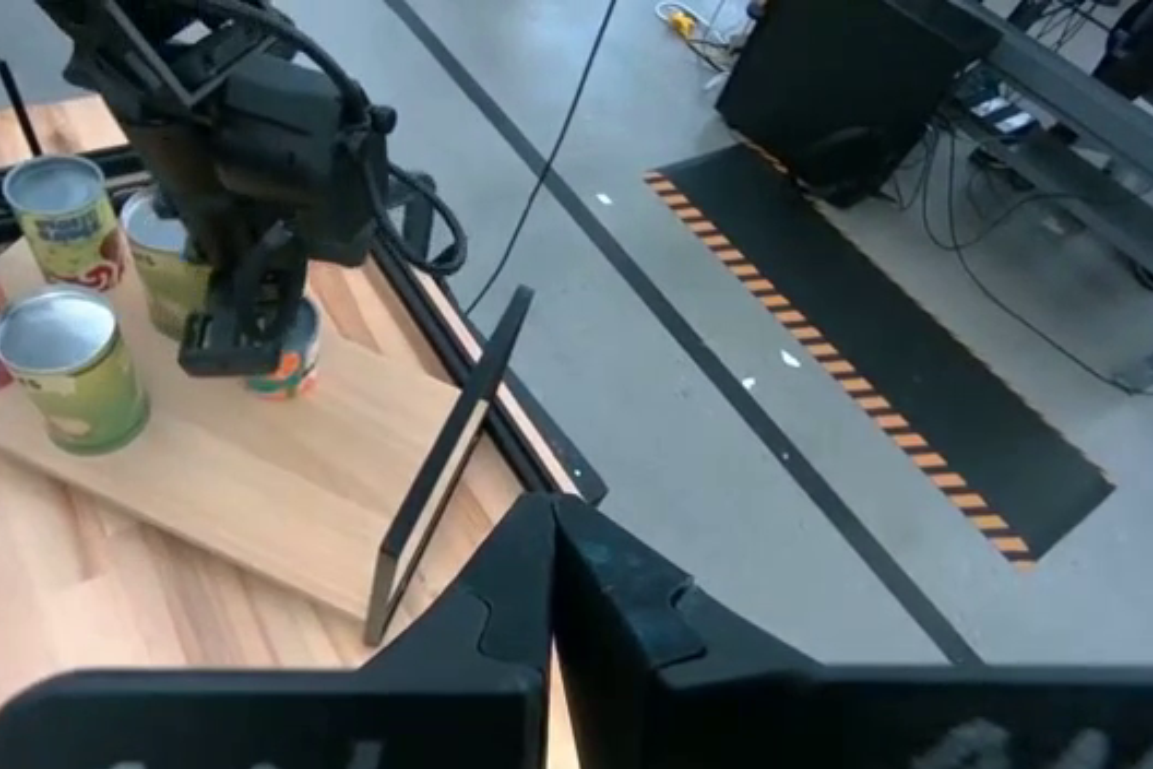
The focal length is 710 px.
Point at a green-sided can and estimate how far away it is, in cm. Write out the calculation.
Pixel: (53, 184)
Edge pixels: (28, 244), (110, 203)
Size in pixels = √((110 - 28)² + (244 - 203)²) = 92 px
Real size ≈ 6.4 cm
Distance from the camera = focal length · real size / size in pixels = 710 · 6.4 / 92 = 49.4 cm
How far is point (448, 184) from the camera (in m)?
2.13
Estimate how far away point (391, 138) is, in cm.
220.8
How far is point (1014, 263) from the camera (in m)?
2.38
